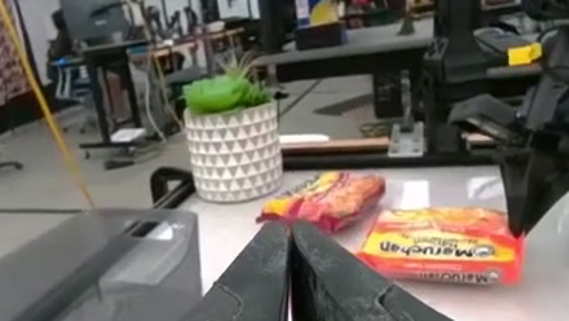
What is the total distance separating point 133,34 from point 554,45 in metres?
4.289

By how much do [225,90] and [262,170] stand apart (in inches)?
4.80

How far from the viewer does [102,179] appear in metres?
3.779

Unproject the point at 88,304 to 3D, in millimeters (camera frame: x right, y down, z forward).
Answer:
(-191, 140, 471)

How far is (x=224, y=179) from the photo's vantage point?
27.09 inches

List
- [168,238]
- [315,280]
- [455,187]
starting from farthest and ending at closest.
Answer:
[455,187] → [168,238] → [315,280]

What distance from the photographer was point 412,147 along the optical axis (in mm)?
781

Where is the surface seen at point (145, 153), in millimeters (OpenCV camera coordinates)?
(-1222, -61, 4311)

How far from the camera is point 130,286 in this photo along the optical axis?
1.596ft

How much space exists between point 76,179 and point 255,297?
13.748 ft

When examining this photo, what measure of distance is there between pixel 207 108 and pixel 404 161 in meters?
0.302

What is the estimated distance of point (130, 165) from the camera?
4.045 metres

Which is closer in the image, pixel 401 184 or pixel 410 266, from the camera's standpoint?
pixel 410 266

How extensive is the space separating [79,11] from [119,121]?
3.473 ft

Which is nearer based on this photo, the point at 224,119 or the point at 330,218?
the point at 330,218

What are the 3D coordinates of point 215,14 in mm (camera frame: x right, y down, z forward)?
(-734, -1526, 5207)

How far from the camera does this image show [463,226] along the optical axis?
0.476m

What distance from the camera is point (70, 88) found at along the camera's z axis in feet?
16.505

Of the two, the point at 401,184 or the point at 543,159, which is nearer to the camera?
the point at 543,159

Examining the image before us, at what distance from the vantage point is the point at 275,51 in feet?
4.012

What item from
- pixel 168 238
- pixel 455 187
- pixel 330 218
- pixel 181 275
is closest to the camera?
pixel 181 275

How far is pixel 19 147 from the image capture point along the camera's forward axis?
502.9cm

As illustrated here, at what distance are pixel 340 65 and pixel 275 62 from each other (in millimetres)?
148
